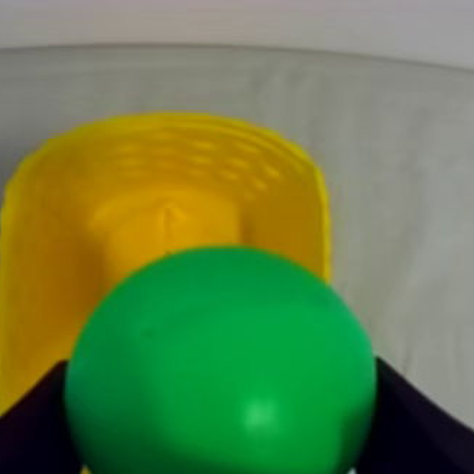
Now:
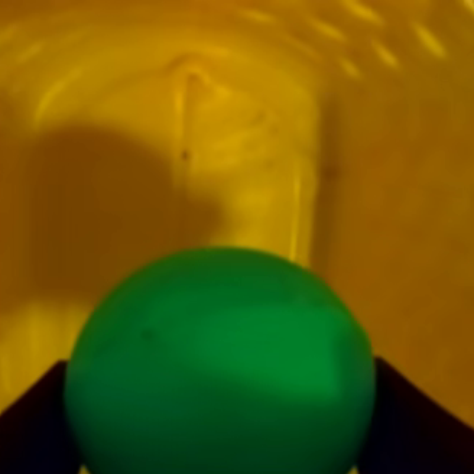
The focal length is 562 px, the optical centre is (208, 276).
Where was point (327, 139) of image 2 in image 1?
[242, 237]
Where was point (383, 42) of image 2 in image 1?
[252, 177]
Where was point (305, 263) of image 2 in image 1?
hidden
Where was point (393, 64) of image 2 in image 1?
[265, 188]
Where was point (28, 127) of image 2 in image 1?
[83, 237]
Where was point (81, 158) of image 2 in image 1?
[111, 255]
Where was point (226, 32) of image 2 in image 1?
[182, 184]
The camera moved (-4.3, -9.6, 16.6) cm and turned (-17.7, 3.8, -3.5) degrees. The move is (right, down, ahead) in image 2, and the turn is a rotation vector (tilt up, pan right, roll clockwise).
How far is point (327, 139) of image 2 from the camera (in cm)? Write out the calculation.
Match in image 1: (242, 237)
Lens distortion: too large to triangulate
Depth by eye ≈ 21.2 cm
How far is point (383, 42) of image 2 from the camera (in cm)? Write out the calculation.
Match in image 1: (252, 177)
Lens distortion: too large to triangulate
Depth by eye ≈ 16.0 cm
